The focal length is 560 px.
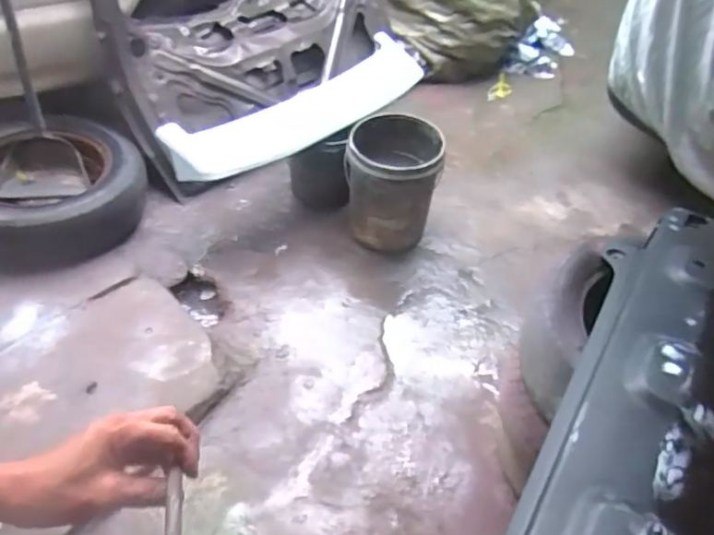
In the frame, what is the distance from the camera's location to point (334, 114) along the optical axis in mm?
1780

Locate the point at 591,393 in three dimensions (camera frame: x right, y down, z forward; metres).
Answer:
(0.307, 0.165, 0.733)

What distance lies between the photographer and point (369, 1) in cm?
224.2

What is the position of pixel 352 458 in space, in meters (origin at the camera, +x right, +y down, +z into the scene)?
(-0.010, 0.475, 1.390)

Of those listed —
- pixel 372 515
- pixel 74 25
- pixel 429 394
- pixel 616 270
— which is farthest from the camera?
pixel 74 25

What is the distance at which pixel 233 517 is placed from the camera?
1289mm

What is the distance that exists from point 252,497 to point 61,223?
97.8 cm

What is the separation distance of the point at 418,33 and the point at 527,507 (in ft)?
6.872

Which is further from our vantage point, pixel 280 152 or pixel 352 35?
pixel 352 35

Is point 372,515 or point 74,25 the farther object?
point 74,25

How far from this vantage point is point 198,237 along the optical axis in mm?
1833

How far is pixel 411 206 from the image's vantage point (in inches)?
66.10

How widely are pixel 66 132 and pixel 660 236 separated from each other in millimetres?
1702

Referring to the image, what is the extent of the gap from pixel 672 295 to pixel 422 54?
1760 millimetres

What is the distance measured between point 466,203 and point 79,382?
1429 millimetres

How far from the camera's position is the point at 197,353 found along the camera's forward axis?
4.885 feet

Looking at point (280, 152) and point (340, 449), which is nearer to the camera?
point (340, 449)

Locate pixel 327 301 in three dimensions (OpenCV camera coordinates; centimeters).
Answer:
(-9.1, 10.2, 170.7)

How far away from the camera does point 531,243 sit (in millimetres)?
1963

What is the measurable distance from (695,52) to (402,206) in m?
1.056

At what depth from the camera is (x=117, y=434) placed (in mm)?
448

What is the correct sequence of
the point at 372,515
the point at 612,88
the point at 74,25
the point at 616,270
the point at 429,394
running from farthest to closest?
the point at 612,88
the point at 74,25
the point at 429,394
the point at 372,515
the point at 616,270

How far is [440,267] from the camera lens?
71.06 inches
